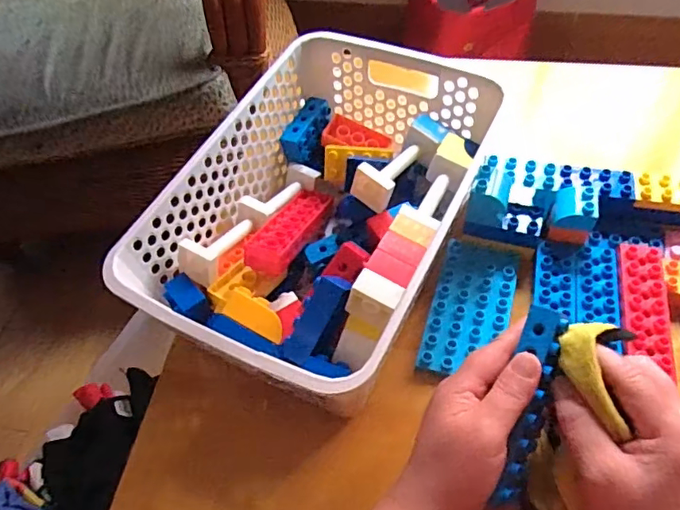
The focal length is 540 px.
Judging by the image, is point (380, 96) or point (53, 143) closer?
point (380, 96)

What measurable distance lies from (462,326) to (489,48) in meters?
0.855

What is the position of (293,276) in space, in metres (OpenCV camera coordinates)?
(-0.040, 0.018, 0.462)

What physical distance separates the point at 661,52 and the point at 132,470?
1.342 meters

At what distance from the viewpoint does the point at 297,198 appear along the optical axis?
50.6 cm

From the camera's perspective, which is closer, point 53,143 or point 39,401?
point 53,143

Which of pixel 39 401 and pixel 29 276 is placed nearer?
pixel 39 401

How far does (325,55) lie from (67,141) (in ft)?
1.613

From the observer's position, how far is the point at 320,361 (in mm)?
374

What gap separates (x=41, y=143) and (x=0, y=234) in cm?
40.8

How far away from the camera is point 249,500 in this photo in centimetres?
39.0

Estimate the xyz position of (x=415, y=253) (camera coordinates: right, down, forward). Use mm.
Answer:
(53, -1, 379)

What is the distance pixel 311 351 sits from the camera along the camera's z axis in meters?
0.376

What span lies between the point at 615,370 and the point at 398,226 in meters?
0.168

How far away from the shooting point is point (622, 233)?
46.3 cm

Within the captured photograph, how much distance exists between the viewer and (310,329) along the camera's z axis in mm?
383

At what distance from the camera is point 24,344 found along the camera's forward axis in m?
0.997

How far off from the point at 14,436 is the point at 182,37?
731 millimetres

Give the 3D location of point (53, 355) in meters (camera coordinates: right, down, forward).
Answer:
(-0.528, 0.185, 1.002)

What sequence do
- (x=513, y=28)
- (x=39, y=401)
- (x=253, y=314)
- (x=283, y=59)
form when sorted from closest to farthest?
(x=253, y=314)
(x=283, y=59)
(x=39, y=401)
(x=513, y=28)

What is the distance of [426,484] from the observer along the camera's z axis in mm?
319

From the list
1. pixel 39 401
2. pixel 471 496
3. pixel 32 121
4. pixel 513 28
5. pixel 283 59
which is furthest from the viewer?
pixel 513 28

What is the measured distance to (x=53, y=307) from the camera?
1.157m
